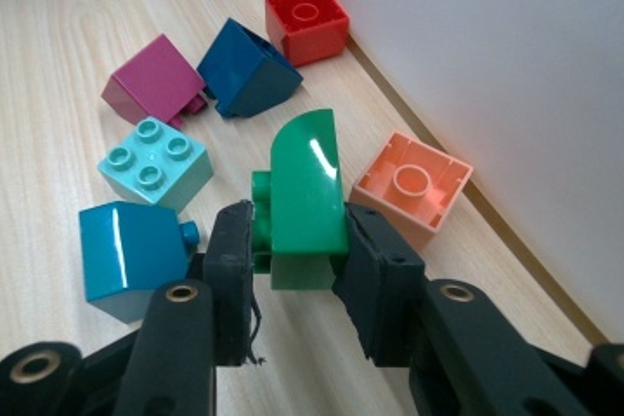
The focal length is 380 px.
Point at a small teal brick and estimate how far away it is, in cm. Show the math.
Pixel: (155, 169)
Endpoints: (124, 139), (192, 197)
Span in pixels = √((192 - 124)² + (197 - 139)²) = 89 px
Physical span ≈ 3.5 cm
Depth = focal length · physical span / span in pixels = 380 · 3.5 / 89 = 14.9 cm
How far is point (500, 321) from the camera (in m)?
0.061
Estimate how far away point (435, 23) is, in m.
0.129
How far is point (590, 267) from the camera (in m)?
0.110
